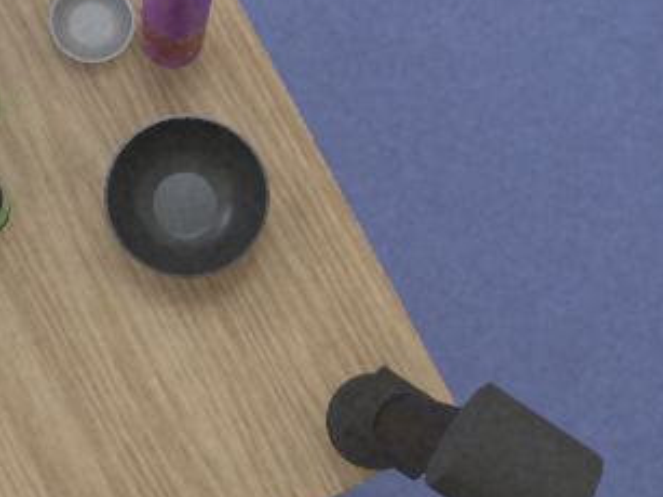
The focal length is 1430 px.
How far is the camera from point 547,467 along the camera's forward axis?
779 millimetres

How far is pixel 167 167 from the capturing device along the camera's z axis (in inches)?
53.12

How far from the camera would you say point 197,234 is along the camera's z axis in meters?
1.348

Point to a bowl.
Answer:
[186,195]

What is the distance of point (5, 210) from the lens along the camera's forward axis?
1.287m

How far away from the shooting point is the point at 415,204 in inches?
79.16

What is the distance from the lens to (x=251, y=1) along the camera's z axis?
200.9 centimetres

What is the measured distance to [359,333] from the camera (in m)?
1.364

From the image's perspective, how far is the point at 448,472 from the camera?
0.780 meters
